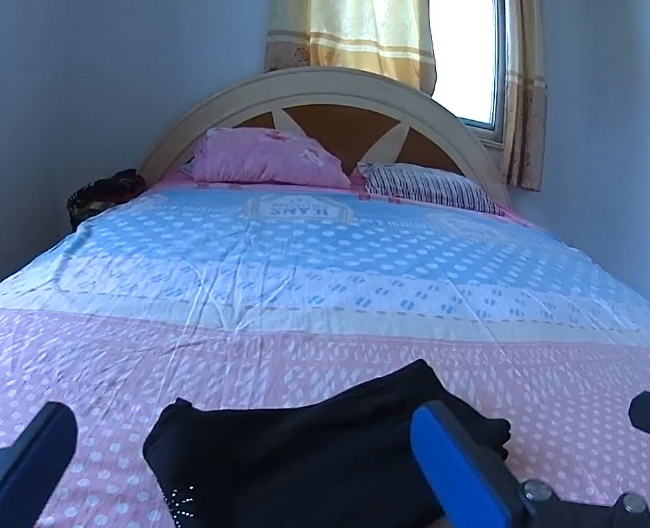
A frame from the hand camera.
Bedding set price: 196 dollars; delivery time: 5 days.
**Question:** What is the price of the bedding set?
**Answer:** 196 dollars

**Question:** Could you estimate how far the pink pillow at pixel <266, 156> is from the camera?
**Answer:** 148 cm

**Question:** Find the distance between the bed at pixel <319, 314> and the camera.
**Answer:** 57 cm

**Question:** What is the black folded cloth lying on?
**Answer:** The black folded cloth is lying on the bed.

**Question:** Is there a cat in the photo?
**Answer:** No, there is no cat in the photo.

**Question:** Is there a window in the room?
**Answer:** Yes, there is a window in the room.

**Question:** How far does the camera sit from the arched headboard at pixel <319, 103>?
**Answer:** 183 cm

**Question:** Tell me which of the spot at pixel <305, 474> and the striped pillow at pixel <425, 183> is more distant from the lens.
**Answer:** the striped pillow

